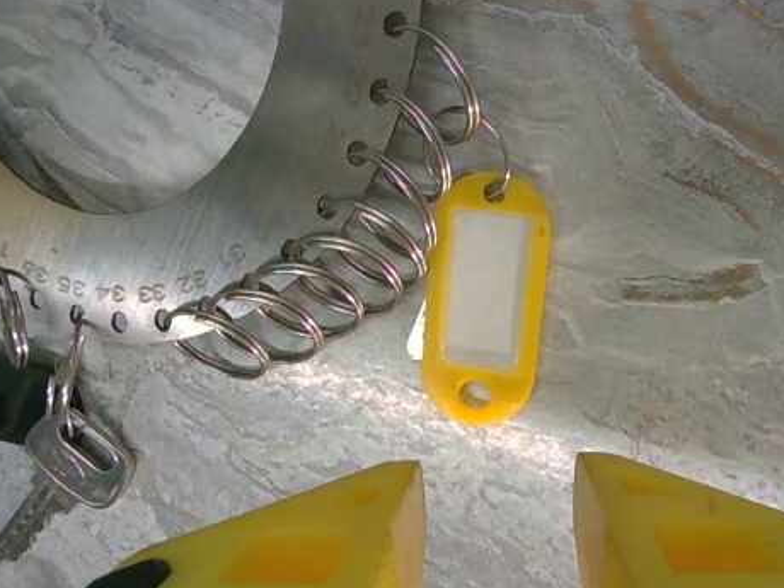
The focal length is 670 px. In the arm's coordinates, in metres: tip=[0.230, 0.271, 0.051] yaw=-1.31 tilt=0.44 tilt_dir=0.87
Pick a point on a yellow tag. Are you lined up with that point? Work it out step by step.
Yellow tag: at (488, 297)
Where the gripper would land: (548, 407)
Offset right in the image ≈ -0.011 m
Offset up in the image ≈ 0.022 m
Image right, in the arm's axes = (cos(yaw), sin(yaw)) = (cos(-1.31), sin(-1.31)) = (0.258, -0.966)
Image up, in the arm's axes = (-sin(yaw), cos(yaw)) = (0.966, 0.258)
Move = offset right * image right + offset up * image up = -0.011 * (0.258, -0.966) + 0.022 * (0.966, 0.258) = (0.018, 0.016) m
Goal = tip + move = (0.230, 0.271) + (0.018, 0.016) = (0.248, 0.287) m
Distance to move = sqrt(0.018^2 + 0.016^2) = 0.024 m
Lined up (within 0.02 m)? 0.024 >= 0.02, so no
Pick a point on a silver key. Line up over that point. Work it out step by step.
Silver key: at (58, 472)
Where the gripper would land: (548, 407)
Offset right in the image ≈ -0.115 m
Offset up in the image ≈ -0.022 m
Image right, in the arm's axes = (cos(yaw), sin(yaw)) = (cos(-1.31), sin(-1.31)) = (0.258, -0.966)
Image up, in the arm's axes = (-sin(yaw), cos(yaw)) = (0.966, 0.258)
Move = offset right * image right + offset up * image up = -0.115 * (0.258, -0.966) + (-0.022) * (0.966, 0.258) = (-0.051, 0.105) m
Goal = tip + move = (0.230, 0.271) + (-0.051, 0.105) = (0.179, 0.376) m
Distance to move = sqrt((-0.051)^2 + 0.105^2) = 0.117 m
Lined up before moving (within 0.02 m)? 0.117 >= 0.02, so no
